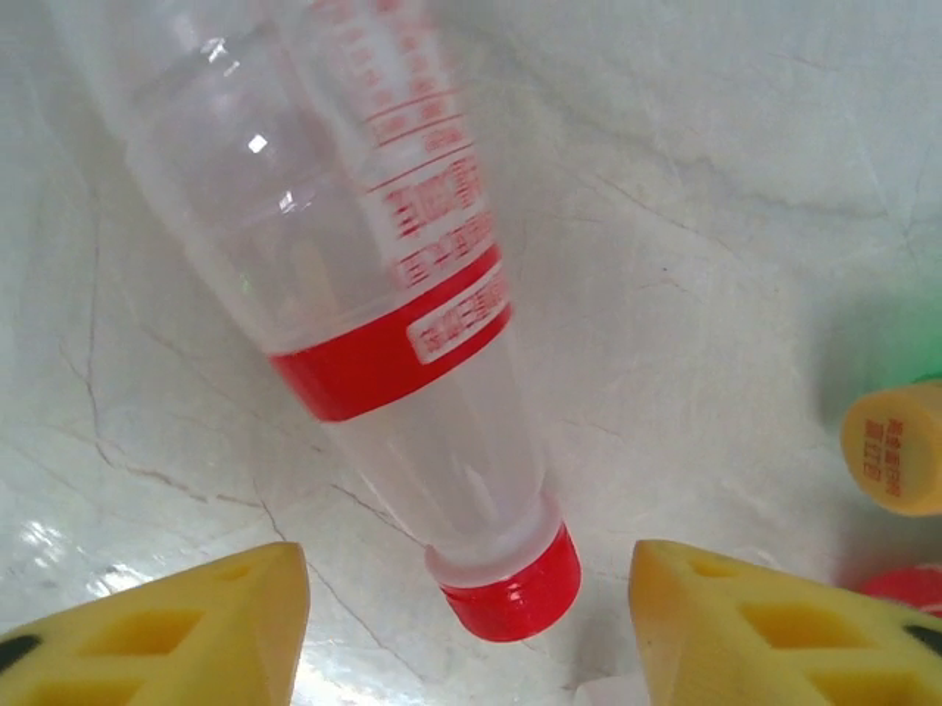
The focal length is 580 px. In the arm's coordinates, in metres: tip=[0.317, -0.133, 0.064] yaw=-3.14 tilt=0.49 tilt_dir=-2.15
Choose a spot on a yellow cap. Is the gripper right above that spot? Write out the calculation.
Yellow cap: at (891, 437)
Where the gripper would land: (411, 495)
Error right in the picture ≈ 0.108 m
Error up in the picture ≈ 0.013 m
Picture right, in the arm's axes = (cos(yaw), sin(yaw)) = (cos(-3.14), sin(-3.14)) = (-1.000, -0.002)
Picture up, in the arm's axes = (-sin(yaw), cos(yaw)) = (0.002, -1.000)
Move = error right × picture right + error up × picture up = 0.108 × (-1.000, -0.002) + 0.013 × (0.002, -1.000) = (-0.108, -0.013) m
Goal = tip + move = (0.317, -0.133) + (-0.108, -0.013) = (0.209, -0.146) m
Distance to move = √((-0.108)² + (-0.013)²) = 0.109 m
Lined up (within 0.02 m)? 0.109 ≥ 0.02, so no
